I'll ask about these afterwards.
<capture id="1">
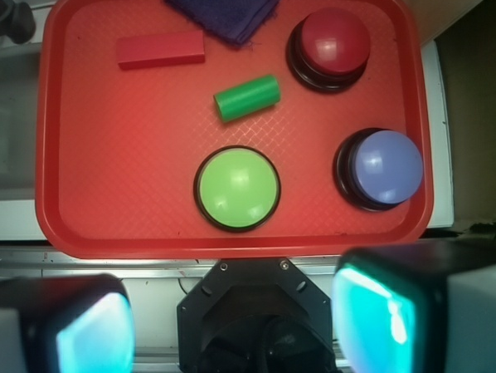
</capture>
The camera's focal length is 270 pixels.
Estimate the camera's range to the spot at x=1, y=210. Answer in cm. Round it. 27 centimetres
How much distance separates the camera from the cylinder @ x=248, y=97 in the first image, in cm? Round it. 26 centimetres
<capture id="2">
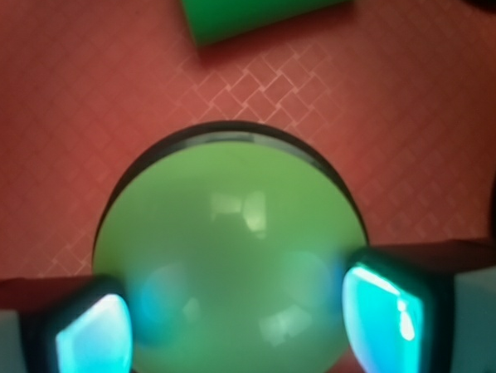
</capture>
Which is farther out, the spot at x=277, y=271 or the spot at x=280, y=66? the spot at x=280, y=66
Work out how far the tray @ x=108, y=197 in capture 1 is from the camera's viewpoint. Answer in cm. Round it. 27 centimetres
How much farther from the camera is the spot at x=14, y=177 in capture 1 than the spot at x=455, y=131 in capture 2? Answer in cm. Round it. 17 centimetres
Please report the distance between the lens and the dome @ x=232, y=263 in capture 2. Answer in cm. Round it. 7 centimetres
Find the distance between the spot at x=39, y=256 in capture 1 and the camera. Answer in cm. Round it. 27 centimetres
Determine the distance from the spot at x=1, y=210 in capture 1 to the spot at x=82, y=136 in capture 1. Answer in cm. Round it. 12 centimetres
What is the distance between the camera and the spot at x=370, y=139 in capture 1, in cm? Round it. 26 centimetres
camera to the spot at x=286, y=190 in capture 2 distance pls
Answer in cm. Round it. 6 centimetres
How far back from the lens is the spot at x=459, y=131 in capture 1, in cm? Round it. 30 centimetres
